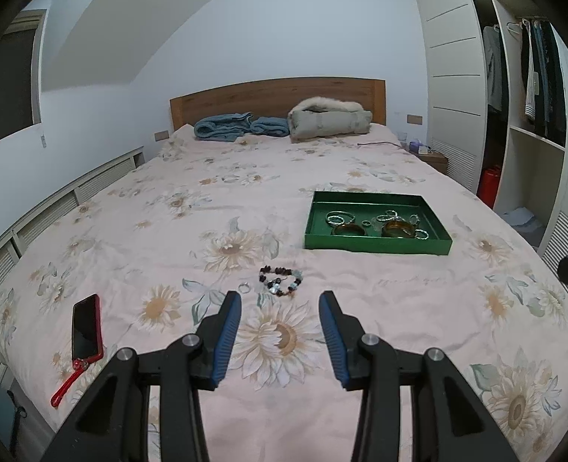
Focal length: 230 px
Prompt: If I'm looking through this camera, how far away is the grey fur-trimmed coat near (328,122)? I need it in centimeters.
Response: I'd estimate 128.9 centimeters.

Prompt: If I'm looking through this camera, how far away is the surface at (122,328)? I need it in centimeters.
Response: I'd estimate 27.2 centimeters.

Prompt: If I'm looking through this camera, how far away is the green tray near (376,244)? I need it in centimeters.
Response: I'd estimate 39.5 centimeters.

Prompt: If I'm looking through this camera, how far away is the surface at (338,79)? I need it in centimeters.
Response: I'd estimate 152.2 centimeters.

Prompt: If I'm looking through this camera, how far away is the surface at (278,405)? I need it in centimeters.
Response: I'd estimate 19.3 centimeters.

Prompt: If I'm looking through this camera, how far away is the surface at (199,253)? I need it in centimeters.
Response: I'd estimate 43.5 centimeters.

